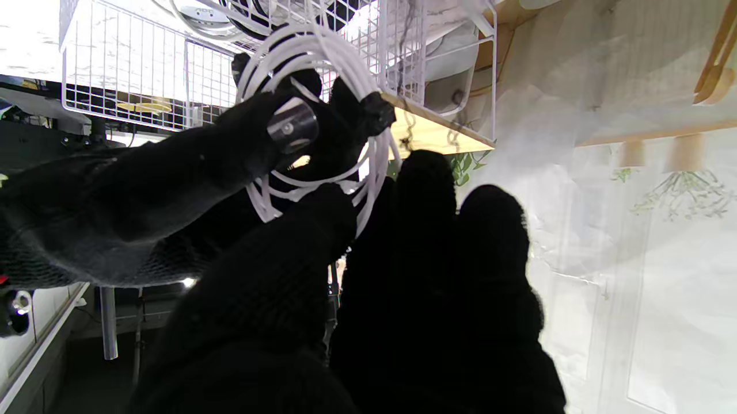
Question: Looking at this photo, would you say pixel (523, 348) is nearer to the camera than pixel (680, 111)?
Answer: yes

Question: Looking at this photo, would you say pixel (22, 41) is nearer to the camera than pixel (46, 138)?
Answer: yes

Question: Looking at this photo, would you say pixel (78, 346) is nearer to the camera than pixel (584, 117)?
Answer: no

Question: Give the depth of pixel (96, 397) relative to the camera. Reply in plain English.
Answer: By my estimate, pixel (96, 397) is 161 inches from the camera.

